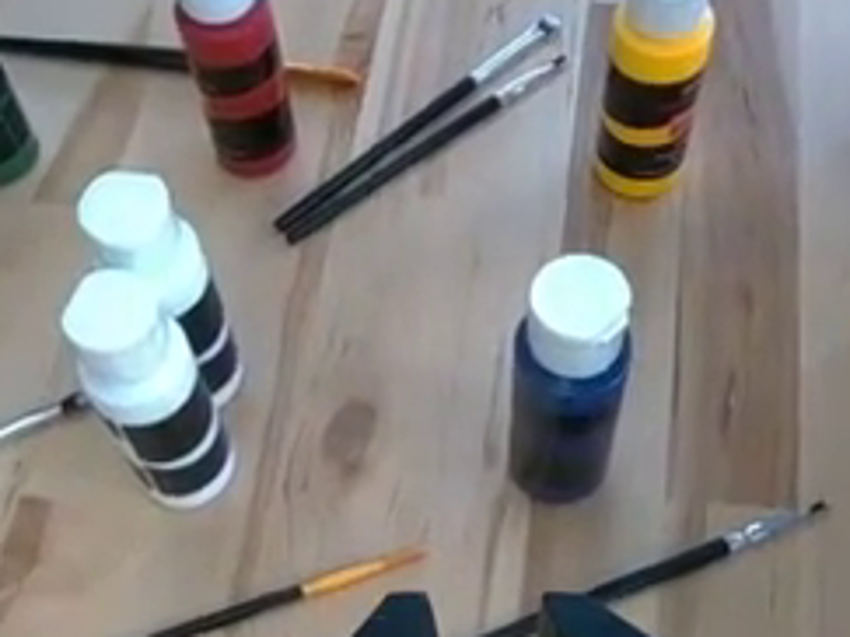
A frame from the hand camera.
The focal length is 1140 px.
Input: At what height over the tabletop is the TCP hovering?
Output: 0.242 m
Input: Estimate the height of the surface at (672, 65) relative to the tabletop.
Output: 0.068 m
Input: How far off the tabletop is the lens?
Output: 0.348 m
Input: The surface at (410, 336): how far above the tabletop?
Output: 0.000 m
